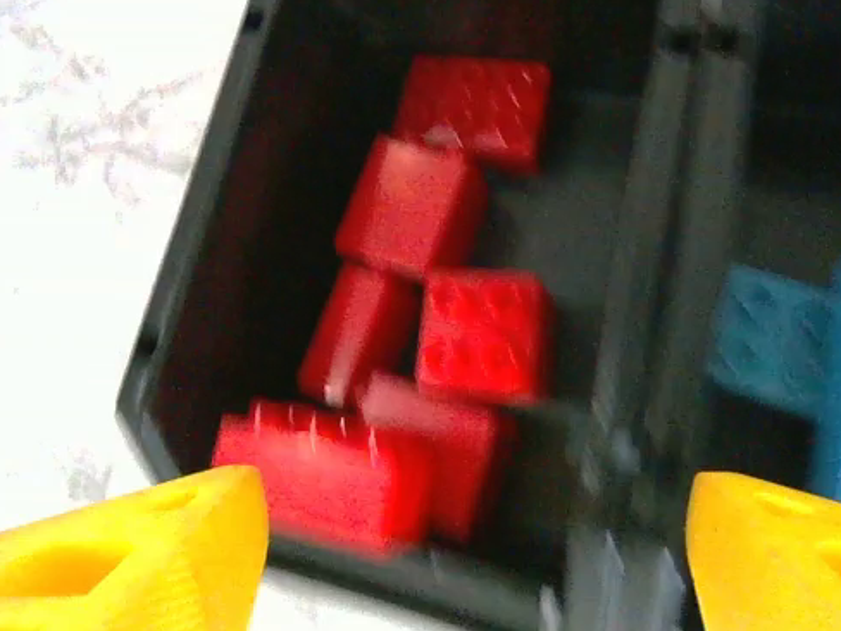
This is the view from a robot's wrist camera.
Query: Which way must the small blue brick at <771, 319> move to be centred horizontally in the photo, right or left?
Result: left
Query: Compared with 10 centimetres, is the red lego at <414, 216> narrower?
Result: yep
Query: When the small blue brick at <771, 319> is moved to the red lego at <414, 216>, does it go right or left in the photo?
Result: left
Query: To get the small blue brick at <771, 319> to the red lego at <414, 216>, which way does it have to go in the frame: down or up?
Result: up
